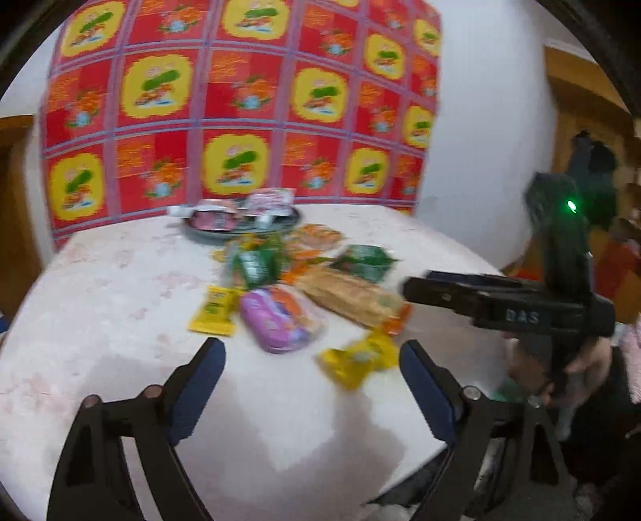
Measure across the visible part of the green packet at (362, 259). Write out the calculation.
True span ≈ 5.0 cm
Edges: (342, 252), (390, 270)
Span in the image = √((390 - 342)² + (270 - 252)²) = 51 px
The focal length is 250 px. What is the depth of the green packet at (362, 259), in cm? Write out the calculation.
Depth = focal length · true span / span in the image = 250 · 5.0 / 51 = 24.5 cm
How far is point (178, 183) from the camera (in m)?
0.346
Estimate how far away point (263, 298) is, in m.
0.179
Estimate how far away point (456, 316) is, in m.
0.214
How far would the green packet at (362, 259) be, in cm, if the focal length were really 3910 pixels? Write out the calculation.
Depth = focal length · true span / span in the image = 3910 · 5.0 / 51 = 383.3 cm
